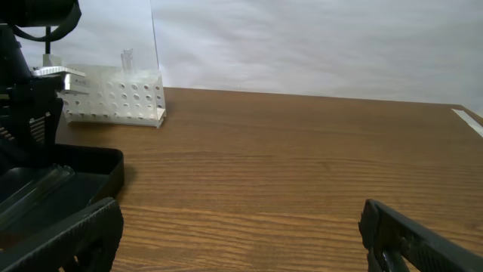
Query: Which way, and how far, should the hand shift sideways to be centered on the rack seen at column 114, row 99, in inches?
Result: 9.2 inches to the left or so.
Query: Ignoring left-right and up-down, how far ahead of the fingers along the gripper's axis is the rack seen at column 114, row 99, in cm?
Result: About 34.6 centimeters.
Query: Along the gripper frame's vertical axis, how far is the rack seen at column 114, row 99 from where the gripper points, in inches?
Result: It's 2.9 inches down in the gripper's frame.
